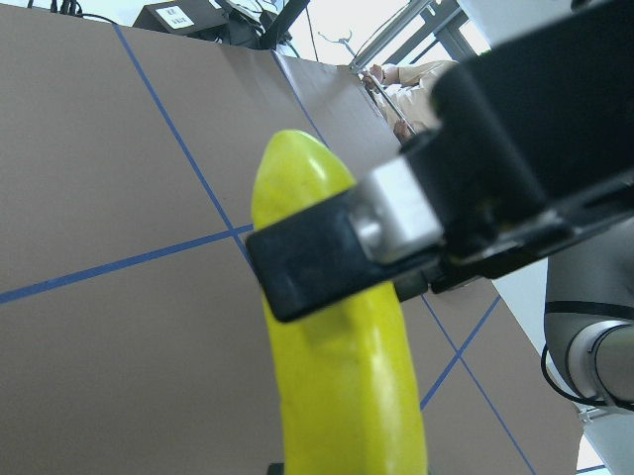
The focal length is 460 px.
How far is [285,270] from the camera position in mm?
112

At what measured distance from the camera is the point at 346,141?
111.1 centimetres

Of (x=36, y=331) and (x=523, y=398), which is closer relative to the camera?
(x=36, y=331)

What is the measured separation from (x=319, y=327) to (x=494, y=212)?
0.217 feet

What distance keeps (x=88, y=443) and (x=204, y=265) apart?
0.257m

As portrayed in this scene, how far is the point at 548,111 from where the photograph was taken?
3.72 inches

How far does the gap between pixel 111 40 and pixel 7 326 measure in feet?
1.613

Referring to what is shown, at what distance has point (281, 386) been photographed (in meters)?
0.155

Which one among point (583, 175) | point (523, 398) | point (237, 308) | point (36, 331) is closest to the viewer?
point (583, 175)

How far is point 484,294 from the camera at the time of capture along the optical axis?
122.8cm

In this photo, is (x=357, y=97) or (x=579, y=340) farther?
(x=357, y=97)

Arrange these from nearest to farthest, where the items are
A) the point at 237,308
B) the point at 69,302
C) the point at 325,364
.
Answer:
the point at 325,364
the point at 69,302
the point at 237,308

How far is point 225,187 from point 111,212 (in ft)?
0.667

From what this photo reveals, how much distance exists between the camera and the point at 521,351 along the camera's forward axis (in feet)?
3.948

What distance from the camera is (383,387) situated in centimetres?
13.1

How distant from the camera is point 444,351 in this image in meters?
0.940

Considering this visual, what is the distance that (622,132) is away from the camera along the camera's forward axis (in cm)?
9.4

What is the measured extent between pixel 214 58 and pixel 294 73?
10.17 inches

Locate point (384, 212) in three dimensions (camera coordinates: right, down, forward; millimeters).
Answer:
(16, -6, 108)

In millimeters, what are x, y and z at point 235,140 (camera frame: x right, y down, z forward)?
(-144, -176, 811)

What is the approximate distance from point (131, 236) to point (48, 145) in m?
0.144

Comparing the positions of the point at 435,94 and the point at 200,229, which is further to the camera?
the point at 200,229

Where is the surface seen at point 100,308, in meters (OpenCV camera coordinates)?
(-0.233, 0.074, 0.496)
